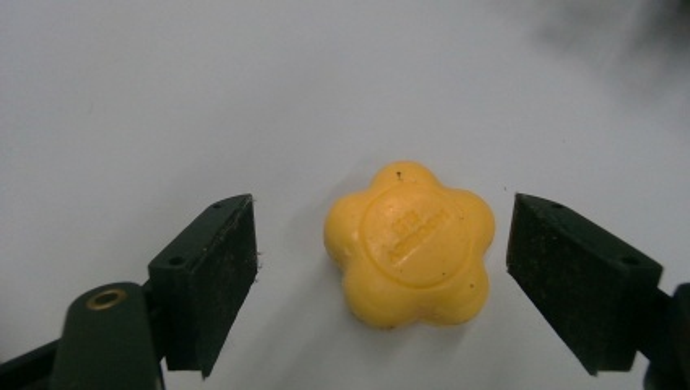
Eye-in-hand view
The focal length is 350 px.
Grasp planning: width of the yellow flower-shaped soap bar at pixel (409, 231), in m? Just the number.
0.060

